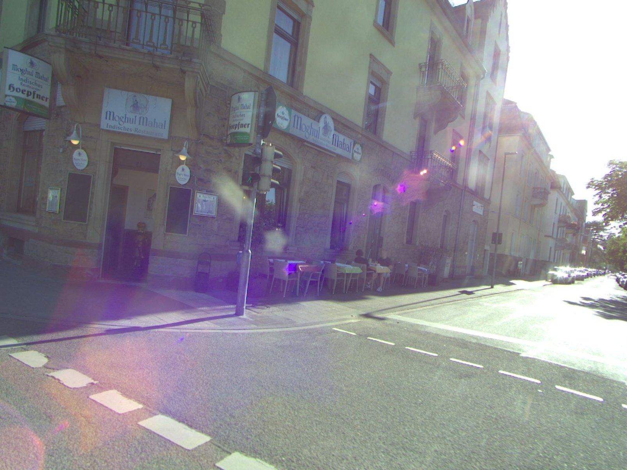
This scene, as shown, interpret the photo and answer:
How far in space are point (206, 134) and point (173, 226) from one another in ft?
6.63

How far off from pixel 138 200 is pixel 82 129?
2366mm

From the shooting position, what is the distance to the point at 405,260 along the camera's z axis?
54.8ft

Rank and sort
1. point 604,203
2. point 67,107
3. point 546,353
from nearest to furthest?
1. point 546,353
2. point 67,107
3. point 604,203

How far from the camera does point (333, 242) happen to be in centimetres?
1283

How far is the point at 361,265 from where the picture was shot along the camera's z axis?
38.1ft

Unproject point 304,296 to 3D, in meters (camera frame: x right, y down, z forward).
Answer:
(-0.22, 1.50, 9.75)

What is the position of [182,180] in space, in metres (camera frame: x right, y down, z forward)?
(-2.75, -1.09, 8.22)

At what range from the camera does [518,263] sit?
35328mm

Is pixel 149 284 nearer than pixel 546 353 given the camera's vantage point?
No

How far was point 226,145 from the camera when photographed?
28.5 feet

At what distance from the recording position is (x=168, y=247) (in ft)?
27.0

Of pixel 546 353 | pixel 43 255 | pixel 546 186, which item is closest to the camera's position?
pixel 546 353

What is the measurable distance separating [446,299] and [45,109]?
12.2 metres

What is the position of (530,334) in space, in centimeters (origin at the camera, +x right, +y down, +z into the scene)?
(484, 213, 847)

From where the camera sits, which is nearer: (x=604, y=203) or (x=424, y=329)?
(x=424, y=329)

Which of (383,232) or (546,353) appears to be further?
(383,232)

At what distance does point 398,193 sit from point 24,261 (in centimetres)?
1226

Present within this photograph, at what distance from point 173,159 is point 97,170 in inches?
60.2

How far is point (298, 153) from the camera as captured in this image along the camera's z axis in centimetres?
1076

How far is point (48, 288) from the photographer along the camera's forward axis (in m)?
7.12

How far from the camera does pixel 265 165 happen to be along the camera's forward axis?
713 centimetres

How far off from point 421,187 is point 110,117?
11539mm
